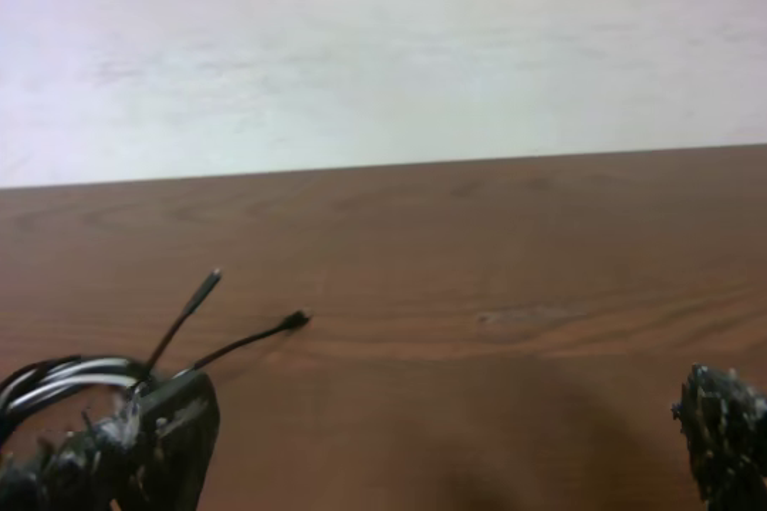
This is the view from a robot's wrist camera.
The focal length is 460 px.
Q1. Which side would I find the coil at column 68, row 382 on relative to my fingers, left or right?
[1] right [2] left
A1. 2

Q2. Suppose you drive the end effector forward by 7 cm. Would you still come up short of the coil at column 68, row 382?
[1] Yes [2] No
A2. 1

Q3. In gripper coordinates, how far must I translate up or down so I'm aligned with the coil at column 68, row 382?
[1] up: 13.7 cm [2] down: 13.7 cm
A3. 2

